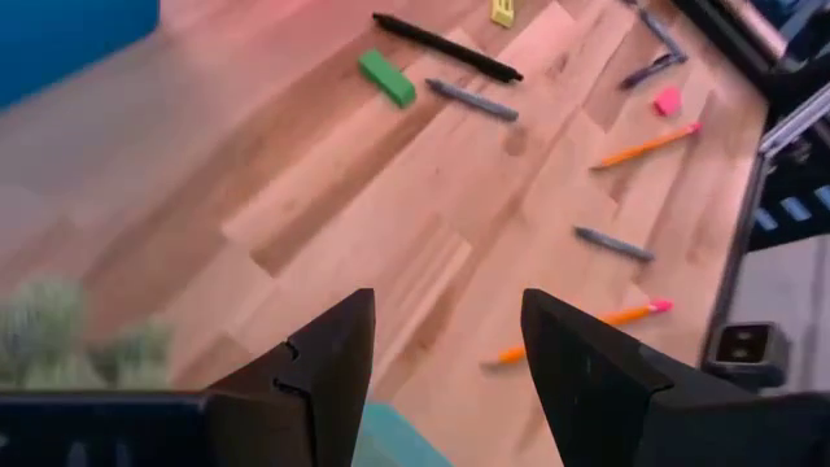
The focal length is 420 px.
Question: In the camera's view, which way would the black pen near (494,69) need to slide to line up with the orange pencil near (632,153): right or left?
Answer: right

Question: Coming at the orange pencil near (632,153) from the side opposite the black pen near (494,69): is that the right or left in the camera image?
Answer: right

